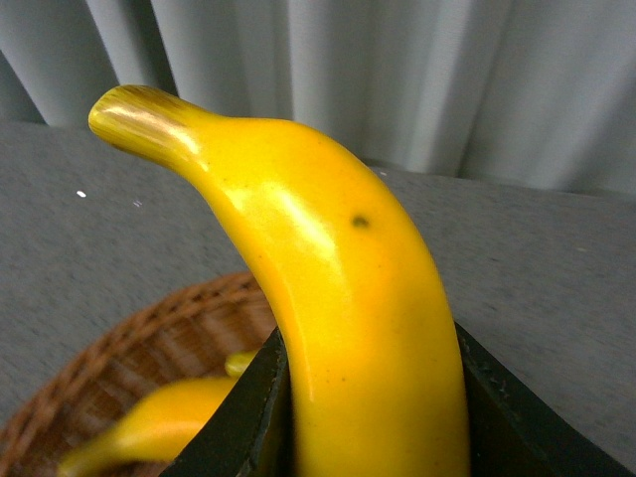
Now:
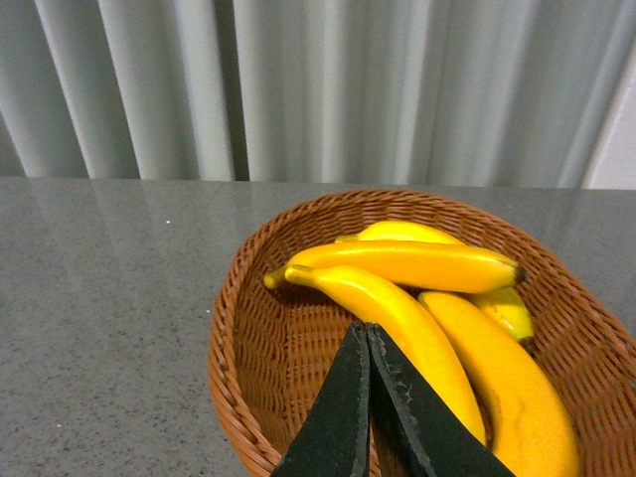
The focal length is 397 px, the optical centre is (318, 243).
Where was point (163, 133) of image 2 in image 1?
[65, 58]
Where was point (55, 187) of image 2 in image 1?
out of view
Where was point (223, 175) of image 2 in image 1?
hidden
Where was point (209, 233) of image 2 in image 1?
[84, 260]
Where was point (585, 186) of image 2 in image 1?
out of view
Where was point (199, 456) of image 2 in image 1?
out of view
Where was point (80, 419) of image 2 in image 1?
out of view
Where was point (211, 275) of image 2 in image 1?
[40, 372]
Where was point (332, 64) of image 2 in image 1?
out of view
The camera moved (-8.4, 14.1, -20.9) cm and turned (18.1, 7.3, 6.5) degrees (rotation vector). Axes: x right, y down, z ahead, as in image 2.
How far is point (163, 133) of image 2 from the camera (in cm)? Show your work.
In image 1: (65, 58)
Lens distortion: small
With the camera's turn undone = (65, 58) rotated by (-18.1, -7.3, -6.5) degrees = (0, 217)
Parallax in x = 0 - 163 = -163 px
Pixels from centre = 0 - 318 = -318 px
Depth = (focal length * move right - pixels from centre * move ahead) / parallax = (397 * (-8.4) - (-318) * (-20.9)) / (-163) = (-3334.8 - 6646.2) / (-163) = -9981 / (-163) = 61.2 cm
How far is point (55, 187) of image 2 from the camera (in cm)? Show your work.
In image 1: out of view, so can't triangulate
Depth: about 59.5 cm
